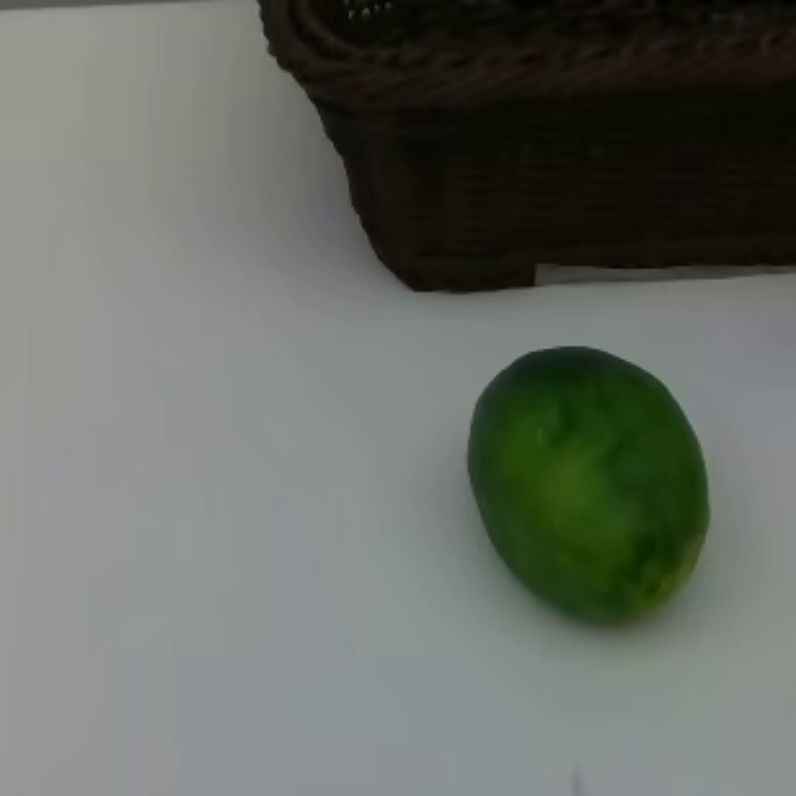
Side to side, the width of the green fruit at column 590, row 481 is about 67 millimetres.
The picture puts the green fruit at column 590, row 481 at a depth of 421 millimetres.
